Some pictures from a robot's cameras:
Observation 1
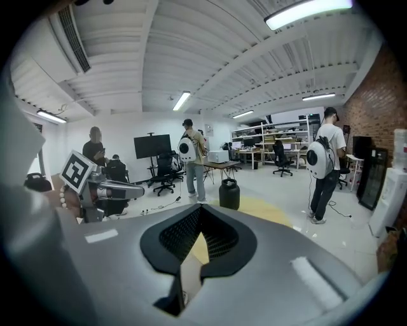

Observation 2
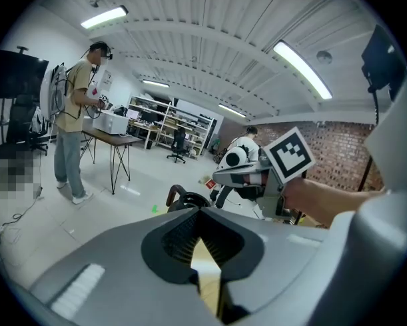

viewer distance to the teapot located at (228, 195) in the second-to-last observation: 0.53 meters
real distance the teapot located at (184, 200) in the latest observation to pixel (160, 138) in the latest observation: 4.50 meters
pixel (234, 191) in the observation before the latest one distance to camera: 0.53 meters
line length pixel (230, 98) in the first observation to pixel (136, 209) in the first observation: 4.66 meters
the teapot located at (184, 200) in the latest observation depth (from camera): 0.27 meters
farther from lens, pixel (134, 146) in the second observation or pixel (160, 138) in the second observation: pixel (160, 138) in the second observation
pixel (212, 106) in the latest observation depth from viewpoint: 4.15 meters
